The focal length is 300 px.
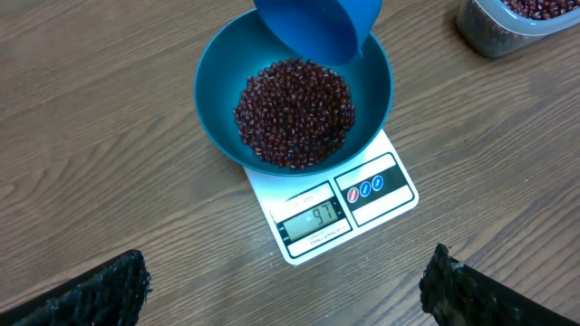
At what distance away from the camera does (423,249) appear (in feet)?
0.984

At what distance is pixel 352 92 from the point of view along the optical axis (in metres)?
0.304

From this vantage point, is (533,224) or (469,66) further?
(469,66)

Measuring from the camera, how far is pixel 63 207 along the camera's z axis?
0.324 m

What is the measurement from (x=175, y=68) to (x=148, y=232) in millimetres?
204

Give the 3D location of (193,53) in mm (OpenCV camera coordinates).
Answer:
(-127, -142, 380)

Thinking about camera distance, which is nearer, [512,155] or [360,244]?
[360,244]

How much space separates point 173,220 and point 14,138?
23.1 centimetres

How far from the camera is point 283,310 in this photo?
288 millimetres

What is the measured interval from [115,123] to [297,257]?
0.879 ft

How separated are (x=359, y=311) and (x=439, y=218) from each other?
12.7 cm

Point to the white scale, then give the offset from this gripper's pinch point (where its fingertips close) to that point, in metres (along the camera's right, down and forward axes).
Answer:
[372,185], offset (0.084, -0.012, 0.208)

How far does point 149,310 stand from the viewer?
0.291 m

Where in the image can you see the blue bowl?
(213,100)

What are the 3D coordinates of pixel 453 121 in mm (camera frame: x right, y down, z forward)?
(189, -49, 340)

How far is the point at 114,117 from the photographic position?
0.356m

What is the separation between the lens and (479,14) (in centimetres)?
32.2

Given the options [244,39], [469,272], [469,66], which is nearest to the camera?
[469,272]

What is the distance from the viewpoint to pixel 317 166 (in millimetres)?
283
